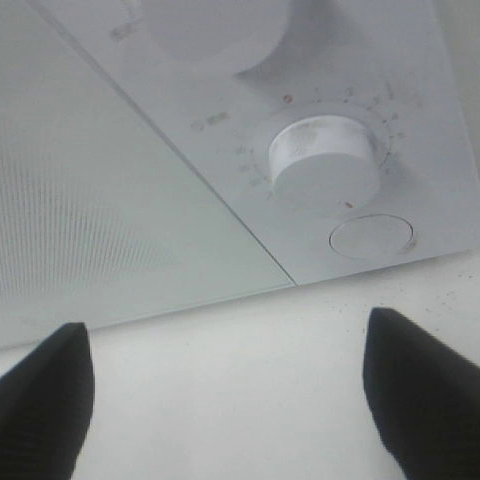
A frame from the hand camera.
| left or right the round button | Right. |
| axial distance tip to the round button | 11 cm. |
